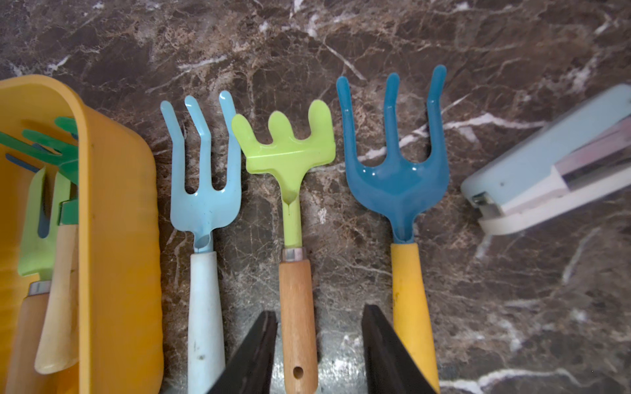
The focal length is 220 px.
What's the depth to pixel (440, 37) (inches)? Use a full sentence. Pixel (440, 37) appears at a camera distance of 6.8 in.
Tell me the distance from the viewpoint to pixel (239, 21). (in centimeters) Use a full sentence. Relative to the camera, pixel (239, 21) sits at a depth of 19.8 cm.
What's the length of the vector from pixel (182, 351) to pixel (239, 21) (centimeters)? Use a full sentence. The segment joining pixel (182, 351) and pixel (239, 21) has a length of 26.8 cm.
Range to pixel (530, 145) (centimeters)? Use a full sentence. Pixel (530, 145) is at a depth of 13.1 cm.
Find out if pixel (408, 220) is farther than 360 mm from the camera No
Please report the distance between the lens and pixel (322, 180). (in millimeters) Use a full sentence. Pixel (322, 180) sits 175 mm from the camera.
